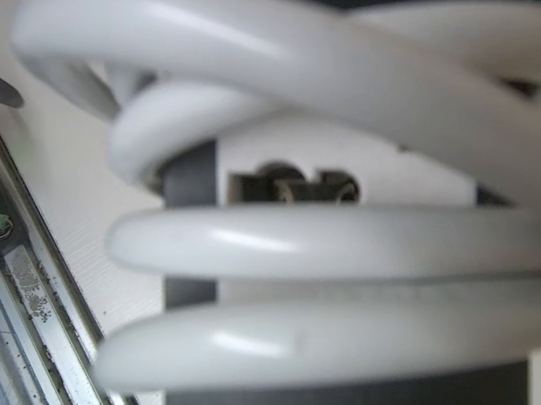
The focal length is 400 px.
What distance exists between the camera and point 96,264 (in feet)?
1.54

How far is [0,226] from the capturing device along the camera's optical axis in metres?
0.49

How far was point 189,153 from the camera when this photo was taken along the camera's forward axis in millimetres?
62

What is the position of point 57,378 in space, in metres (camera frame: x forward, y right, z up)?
(0.443, -0.208, -0.166)

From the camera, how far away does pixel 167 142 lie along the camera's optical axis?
0.06 metres

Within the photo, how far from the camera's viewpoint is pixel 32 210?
0.51 metres

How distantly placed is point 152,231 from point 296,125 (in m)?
0.03

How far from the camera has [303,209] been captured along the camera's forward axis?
0.173 ft

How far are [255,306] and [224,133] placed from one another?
2.3 cm

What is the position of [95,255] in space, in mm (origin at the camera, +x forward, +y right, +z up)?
(472, -183, -54)

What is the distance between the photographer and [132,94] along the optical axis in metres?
0.06

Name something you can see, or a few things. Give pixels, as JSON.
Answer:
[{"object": "white cord", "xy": [316, 246]}]

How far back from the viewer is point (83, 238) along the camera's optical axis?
0.48 metres

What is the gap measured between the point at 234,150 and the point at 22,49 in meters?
0.03
